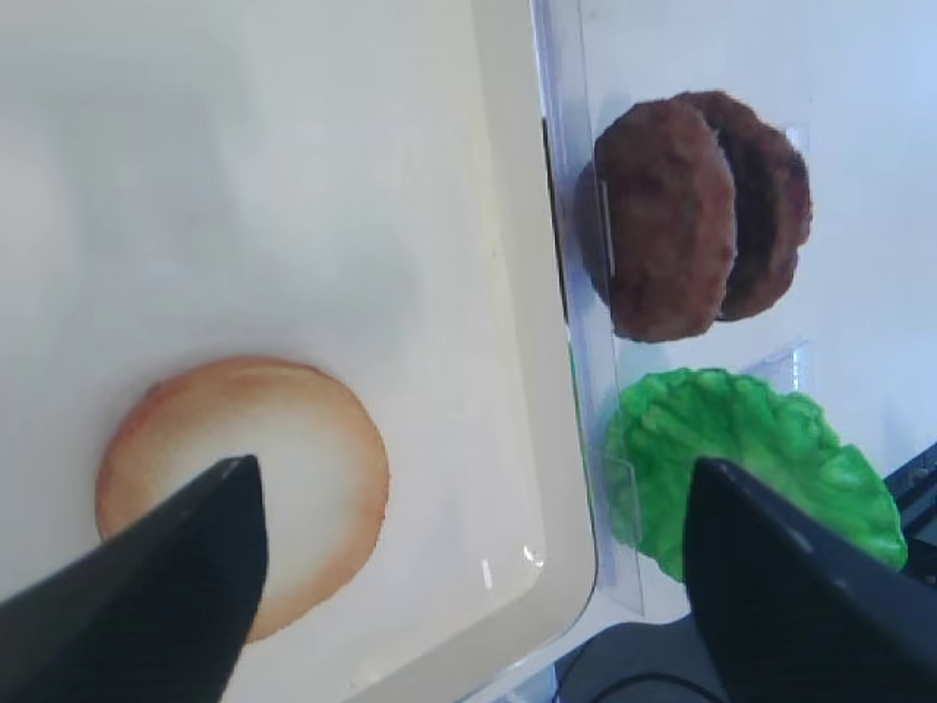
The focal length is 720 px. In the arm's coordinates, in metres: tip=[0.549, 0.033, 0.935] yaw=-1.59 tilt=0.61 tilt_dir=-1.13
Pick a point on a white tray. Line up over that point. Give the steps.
White tray: pixel (297, 179)
Where the gripper would land: (247, 365)
Gap right in the picture ≈ 0.022 m
Gap up in the picture ≈ 0.061 m
Picture right, in the arm's axes = (cos(yaw), sin(yaw)) = (cos(-1.59), sin(-1.59)) = (-0.019, -1.000)
Picture up, in the arm's axes = (-sin(yaw), cos(yaw)) = (1.000, -0.019)
Move = gap right · picture right + gap up · picture up = 0.022 · (-0.019, -1.000) + 0.061 · (1.000, -0.019) = (0.061, -0.023) m
Goal = tip + move = (0.549, 0.033) + (0.061, -0.023) = (0.610, 0.010) m
Distance to move = √(0.061² + (-0.023)²) = 0.065 m
Lined up before moving (within 0.02 m)? 0.065 ≥ 0.02, so no
